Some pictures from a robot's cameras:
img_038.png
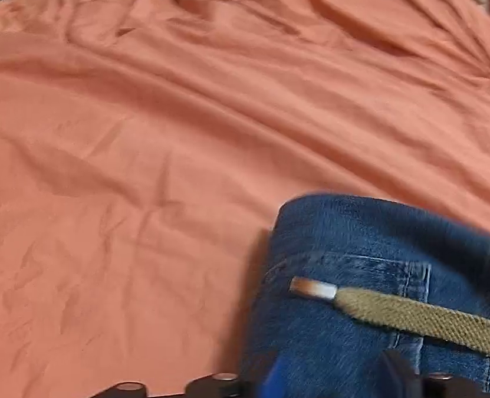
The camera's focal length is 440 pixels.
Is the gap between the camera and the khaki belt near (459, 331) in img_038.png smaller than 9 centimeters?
No
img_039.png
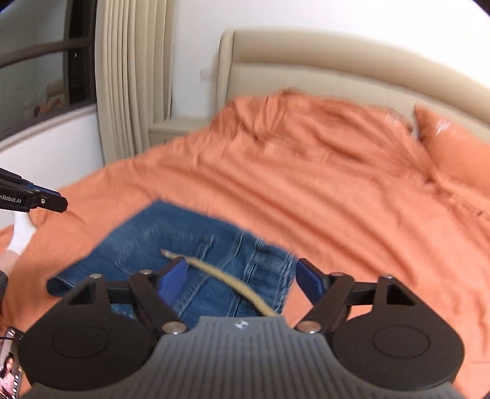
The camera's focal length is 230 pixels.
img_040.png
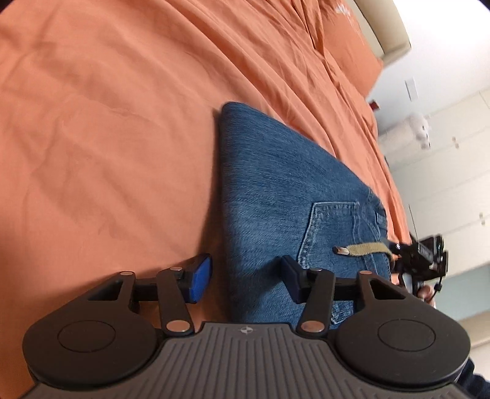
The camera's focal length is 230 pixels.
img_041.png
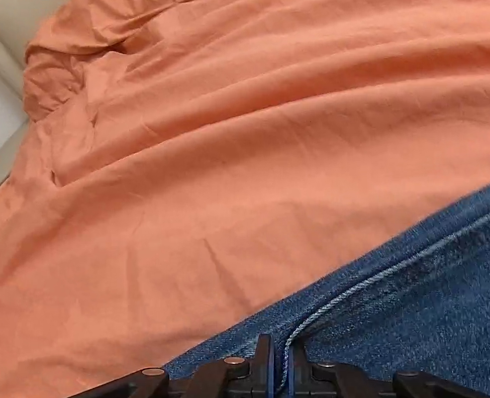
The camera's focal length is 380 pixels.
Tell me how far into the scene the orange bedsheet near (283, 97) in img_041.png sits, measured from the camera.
23.2 centimeters
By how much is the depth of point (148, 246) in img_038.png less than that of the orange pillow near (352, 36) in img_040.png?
46.4 centimeters
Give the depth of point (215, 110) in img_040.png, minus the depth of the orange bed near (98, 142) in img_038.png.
-15.1 centimeters
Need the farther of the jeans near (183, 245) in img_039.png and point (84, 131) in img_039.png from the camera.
Point (84, 131) in img_039.png
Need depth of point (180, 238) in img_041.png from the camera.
19.8 centimeters
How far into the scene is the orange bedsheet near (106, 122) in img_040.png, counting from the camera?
10.4 centimeters
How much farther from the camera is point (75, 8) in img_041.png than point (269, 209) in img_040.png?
48.2 centimeters
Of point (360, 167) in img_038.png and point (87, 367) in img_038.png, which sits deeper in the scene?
Point (360, 167) in img_038.png
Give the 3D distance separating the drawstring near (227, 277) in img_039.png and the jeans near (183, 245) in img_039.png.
10.2 centimeters
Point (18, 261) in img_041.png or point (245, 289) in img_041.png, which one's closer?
Point (245, 289) in img_041.png
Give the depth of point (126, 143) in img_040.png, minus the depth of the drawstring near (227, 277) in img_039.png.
-18.7 centimeters
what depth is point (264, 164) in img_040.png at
16.7 centimeters
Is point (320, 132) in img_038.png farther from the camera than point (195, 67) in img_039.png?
No
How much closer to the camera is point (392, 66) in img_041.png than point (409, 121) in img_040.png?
120.8 centimeters
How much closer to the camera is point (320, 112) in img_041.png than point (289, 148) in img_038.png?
17.3 centimeters
